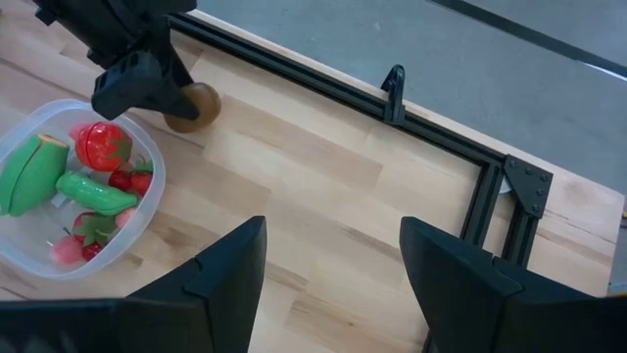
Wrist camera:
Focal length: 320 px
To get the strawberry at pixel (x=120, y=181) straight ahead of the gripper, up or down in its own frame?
down
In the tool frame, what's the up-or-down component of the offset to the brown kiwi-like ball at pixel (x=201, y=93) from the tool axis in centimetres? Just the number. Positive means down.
-1.8
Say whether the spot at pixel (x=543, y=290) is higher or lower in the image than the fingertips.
lower
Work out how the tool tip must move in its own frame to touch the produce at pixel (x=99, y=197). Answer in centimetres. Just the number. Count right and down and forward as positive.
(-22.9, 7.8, 19.9)
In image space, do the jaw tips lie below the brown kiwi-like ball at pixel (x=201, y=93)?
yes
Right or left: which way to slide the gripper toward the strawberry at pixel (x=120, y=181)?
left
